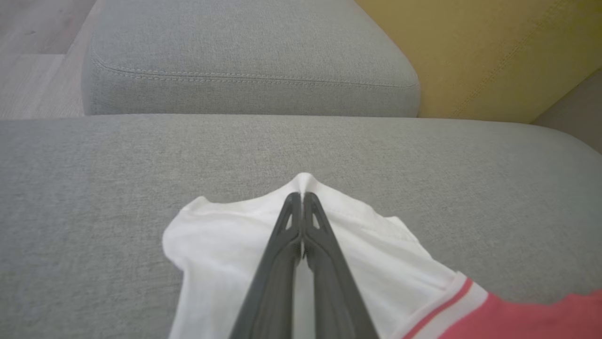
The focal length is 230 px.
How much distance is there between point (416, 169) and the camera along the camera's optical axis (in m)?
0.204

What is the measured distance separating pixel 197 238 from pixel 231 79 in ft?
0.803

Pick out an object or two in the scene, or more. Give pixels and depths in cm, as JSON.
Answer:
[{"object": "yellow cushion", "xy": [494, 56], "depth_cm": 37.4}]

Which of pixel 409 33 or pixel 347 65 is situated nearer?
pixel 347 65

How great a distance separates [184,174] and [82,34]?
1.128 metres

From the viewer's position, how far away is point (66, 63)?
70.3 cm

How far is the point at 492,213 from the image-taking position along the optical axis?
188mm

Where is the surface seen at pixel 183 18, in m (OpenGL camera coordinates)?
(-0.163, 0.225, -0.309)

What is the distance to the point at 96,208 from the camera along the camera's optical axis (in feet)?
0.411

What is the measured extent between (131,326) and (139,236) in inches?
1.72

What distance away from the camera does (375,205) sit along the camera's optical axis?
0.543 ft

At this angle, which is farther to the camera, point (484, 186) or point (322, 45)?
point (322, 45)

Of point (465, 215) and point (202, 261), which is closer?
point (202, 261)

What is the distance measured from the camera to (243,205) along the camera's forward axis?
0.139 metres

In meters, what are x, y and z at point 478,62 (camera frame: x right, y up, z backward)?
(0.315, 0.210, -0.395)

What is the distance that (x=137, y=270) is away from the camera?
0.111 metres

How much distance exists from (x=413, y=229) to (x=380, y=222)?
0.038m

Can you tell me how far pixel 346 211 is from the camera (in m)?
0.138
